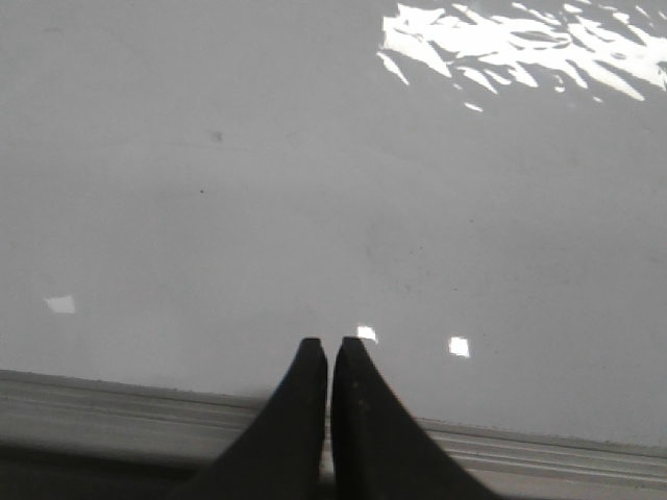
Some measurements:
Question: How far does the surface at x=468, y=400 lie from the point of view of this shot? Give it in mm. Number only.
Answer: 149

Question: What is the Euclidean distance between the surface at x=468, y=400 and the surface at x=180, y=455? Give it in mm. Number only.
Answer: 83

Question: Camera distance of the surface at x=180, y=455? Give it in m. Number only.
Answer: 0.144

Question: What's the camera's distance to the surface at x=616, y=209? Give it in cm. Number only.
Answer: 15.5

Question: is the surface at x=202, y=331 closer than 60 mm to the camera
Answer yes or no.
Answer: no

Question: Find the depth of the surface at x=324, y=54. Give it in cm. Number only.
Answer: 16.1

